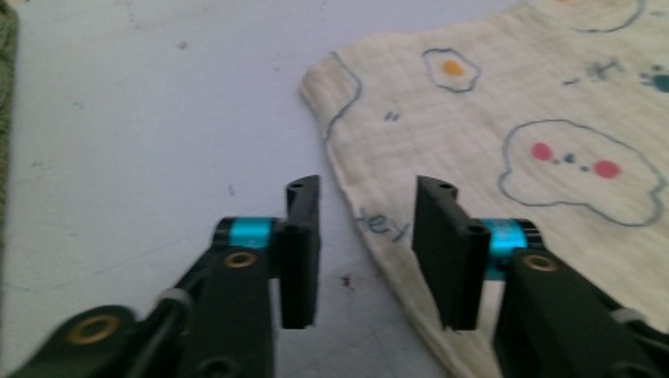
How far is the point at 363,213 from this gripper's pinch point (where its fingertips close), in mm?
16

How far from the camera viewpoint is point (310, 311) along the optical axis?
7.9 cm

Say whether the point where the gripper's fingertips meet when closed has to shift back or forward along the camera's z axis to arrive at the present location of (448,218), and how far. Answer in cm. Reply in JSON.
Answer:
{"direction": "back", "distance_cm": 3.5}

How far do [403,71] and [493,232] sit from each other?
0.116 meters

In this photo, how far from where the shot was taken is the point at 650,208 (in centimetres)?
12.6

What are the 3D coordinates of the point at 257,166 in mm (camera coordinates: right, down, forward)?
(-32, -10, 142)

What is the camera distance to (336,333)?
10.8 cm

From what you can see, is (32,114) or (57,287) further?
(32,114)

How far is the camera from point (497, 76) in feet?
0.542

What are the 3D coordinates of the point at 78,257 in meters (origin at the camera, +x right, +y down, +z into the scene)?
(-0.094, 0.025, 0.124)

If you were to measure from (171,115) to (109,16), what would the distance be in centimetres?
10.3

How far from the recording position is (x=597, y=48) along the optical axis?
17.3 cm

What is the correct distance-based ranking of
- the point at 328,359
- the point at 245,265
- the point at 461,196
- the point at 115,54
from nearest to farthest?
the point at 245,265
the point at 328,359
the point at 461,196
the point at 115,54

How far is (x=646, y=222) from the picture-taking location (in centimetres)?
12.3

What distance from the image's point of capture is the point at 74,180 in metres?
0.142

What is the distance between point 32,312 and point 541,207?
0.183m

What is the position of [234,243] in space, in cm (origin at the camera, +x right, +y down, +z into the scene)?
(-2.3, 1.2, 7.8)

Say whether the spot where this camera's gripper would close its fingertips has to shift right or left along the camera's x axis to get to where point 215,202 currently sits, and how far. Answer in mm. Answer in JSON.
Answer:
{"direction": "left", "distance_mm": 56}

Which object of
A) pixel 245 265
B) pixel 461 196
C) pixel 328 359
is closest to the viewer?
pixel 245 265

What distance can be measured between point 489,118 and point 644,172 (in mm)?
61

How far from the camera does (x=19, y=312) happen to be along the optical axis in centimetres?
11.4

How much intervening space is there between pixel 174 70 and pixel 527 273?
0.595 feet

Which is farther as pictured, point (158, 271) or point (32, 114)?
point (32, 114)

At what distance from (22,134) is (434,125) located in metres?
0.188

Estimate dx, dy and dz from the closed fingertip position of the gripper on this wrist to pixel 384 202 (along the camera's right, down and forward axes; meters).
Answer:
(0.009, -0.002, 0.018)

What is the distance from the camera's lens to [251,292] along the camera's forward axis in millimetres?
59

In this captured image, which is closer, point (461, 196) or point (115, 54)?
point (461, 196)
